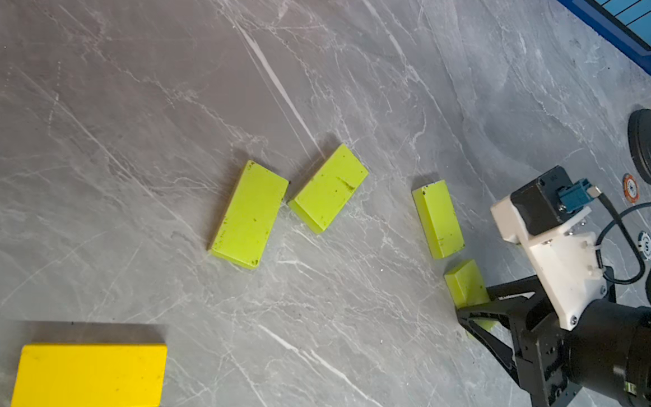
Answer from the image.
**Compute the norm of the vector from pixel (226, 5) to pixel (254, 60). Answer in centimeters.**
3.8

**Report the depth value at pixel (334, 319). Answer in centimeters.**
27.0

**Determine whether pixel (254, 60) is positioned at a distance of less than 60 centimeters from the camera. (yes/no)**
yes

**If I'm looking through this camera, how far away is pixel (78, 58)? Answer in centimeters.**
24.1

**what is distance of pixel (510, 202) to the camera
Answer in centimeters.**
24.3

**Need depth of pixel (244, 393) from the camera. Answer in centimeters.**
23.6

